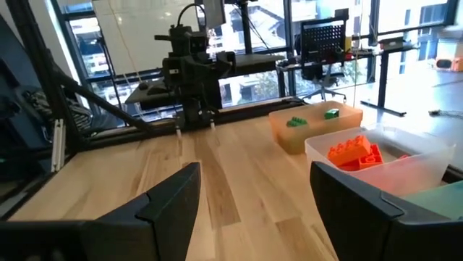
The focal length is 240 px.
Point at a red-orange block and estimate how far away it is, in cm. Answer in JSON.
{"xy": [370, 160], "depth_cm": 36.0}
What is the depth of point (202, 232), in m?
0.331
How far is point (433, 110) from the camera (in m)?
2.782
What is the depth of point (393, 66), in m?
3.925
